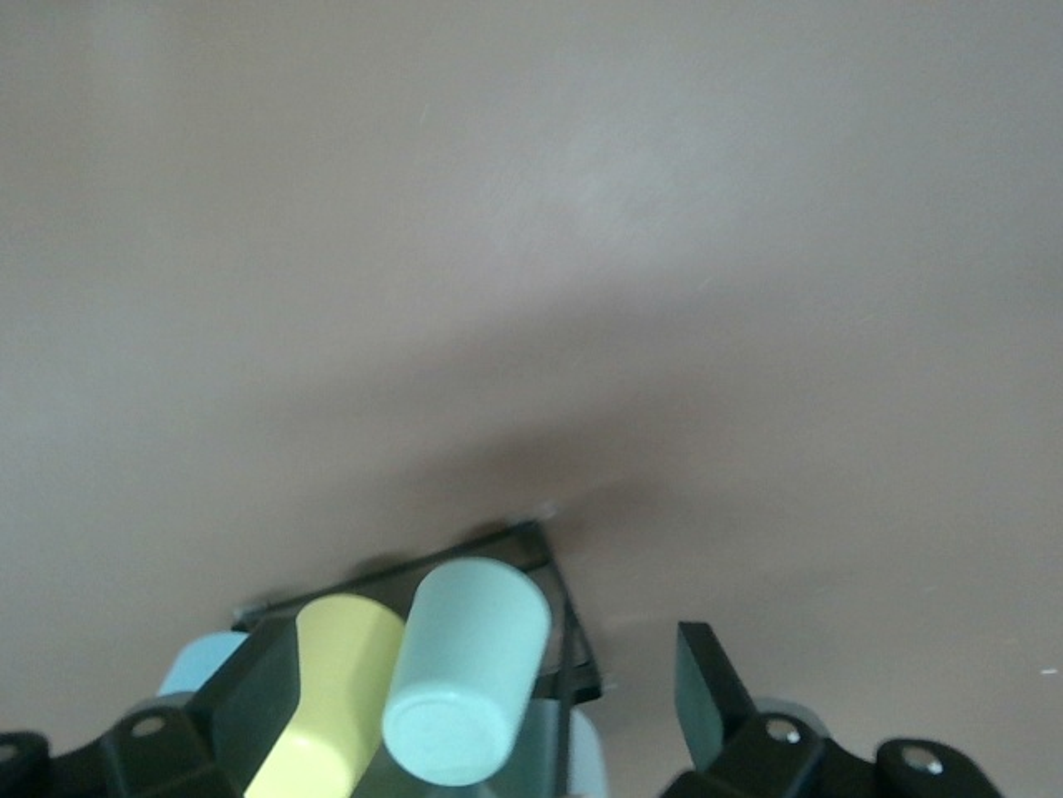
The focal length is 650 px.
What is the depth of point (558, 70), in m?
0.360
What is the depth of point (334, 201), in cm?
38.3
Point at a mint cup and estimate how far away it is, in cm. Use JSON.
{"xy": [472, 667], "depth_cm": 26.3}
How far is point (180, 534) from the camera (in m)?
0.436
